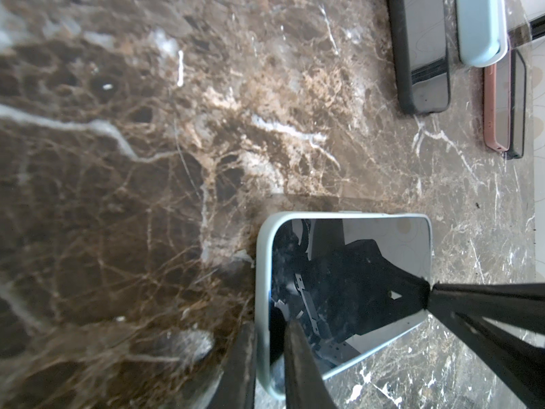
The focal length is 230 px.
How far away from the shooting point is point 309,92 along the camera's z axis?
0.121 metres

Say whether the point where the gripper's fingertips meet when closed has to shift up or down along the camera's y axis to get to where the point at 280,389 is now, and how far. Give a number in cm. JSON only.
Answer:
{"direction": "down", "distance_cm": 2.2}

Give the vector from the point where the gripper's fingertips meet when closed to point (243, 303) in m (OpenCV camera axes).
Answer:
(-0.010, -0.011, 0.004)

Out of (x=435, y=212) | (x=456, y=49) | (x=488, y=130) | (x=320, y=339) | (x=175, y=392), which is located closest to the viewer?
(x=175, y=392)

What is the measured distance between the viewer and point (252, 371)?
0.075m

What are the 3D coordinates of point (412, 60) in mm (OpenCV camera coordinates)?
(102, -99, 169)

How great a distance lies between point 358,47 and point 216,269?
0.151m

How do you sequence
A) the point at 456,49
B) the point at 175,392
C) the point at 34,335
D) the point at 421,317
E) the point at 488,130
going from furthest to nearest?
1. the point at 488,130
2. the point at 456,49
3. the point at 421,317
4. the point at 175,392
5. the point at 34,335

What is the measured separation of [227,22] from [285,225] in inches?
3.26

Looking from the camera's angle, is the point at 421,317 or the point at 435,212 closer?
the point at 421,317

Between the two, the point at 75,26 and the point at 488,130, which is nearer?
the point at 75,26

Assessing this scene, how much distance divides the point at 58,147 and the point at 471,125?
0.364m

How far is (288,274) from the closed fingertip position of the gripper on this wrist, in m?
0.025

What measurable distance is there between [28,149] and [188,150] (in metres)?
0.043

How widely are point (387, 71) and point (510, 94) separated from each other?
30.8 centimetres

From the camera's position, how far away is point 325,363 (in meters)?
0.113

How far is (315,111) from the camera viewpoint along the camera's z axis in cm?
12.4

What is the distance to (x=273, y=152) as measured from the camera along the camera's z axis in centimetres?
10.7

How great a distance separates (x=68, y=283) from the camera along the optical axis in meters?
0.065

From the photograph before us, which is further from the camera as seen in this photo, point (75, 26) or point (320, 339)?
point (320, 339)

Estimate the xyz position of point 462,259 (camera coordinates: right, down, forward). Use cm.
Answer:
(20.0, 5.4, 24.5)

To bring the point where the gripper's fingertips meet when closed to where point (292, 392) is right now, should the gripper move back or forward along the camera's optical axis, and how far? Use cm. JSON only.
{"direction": "back", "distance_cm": 3.0}

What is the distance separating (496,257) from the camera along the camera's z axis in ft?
1.045

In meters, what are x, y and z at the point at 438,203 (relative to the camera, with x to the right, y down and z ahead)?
(0.151, -0.001, 0.212)

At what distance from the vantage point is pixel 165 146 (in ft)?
0.265

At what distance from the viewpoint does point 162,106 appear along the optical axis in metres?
0.080

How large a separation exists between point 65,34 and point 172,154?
42mm
